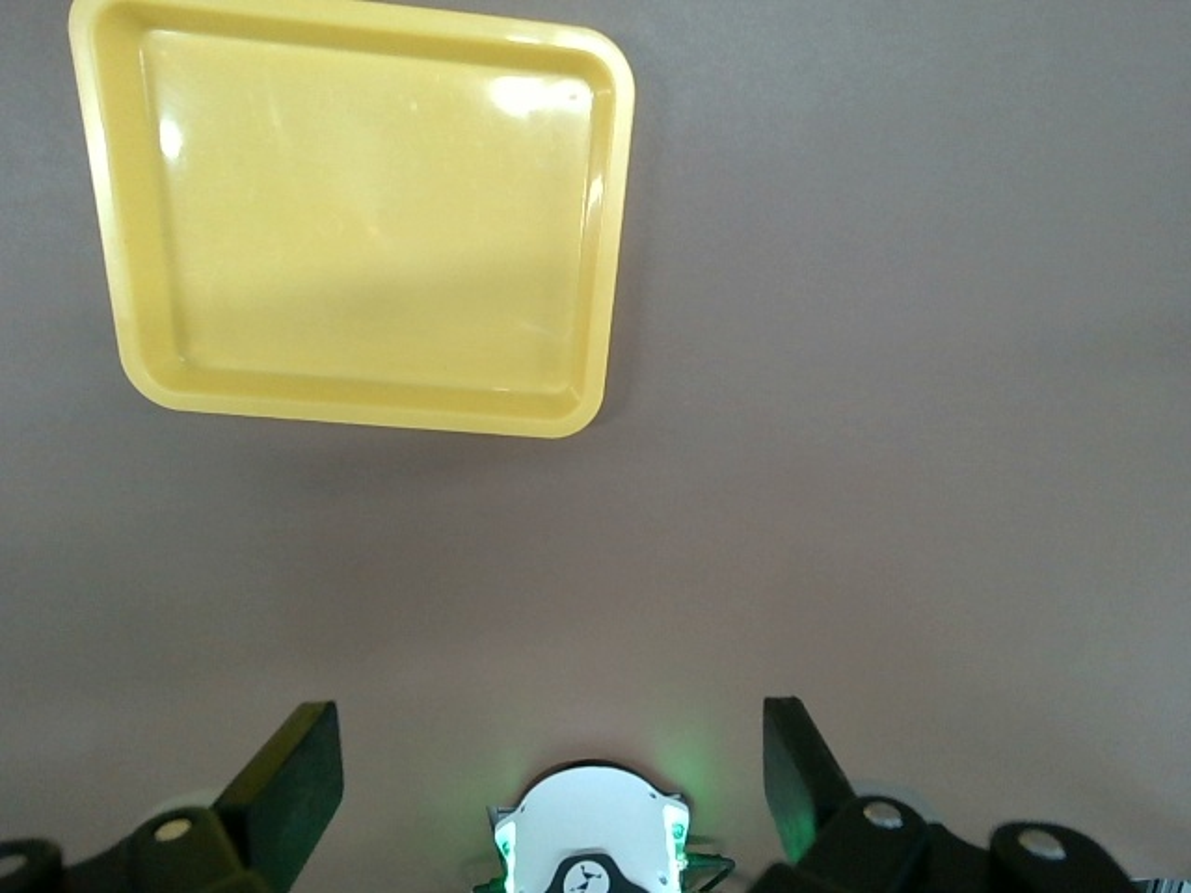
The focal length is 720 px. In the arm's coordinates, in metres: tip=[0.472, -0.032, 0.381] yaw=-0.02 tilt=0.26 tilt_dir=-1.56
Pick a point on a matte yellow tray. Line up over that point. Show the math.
Matte yellow tray: at (361, 199)
Going straight down, the gripper lands at: (574, 337)
Error right in the image ≈ -0.142 m
Error up in the image ≈ 0.097 m
Image right, in the arm's axes = (cos(yaw), sin(yaw)) = (cos(-0.02), sin(-0.02)) = (1.000, -0.020)
Image up, in the arm's axes = (-sin(yaw), cos(yaw)) = (0.020, 1.000)
Move = error right × image right + error up × image up = -0.142 × (1.000, -0.020) + 0.097 × (0.020, 1.000) = (-0.140, 0.100) m
New position = tip + move = (0.472, -0.032) + (-0.140, 0.100) = (0.332, 0.068) m
Distance to move = √((-0.140)² + 0.100²) = 0.172 m
Lined up before the move (within 0.02 m)? 0.172 ≥ 0.02, so no
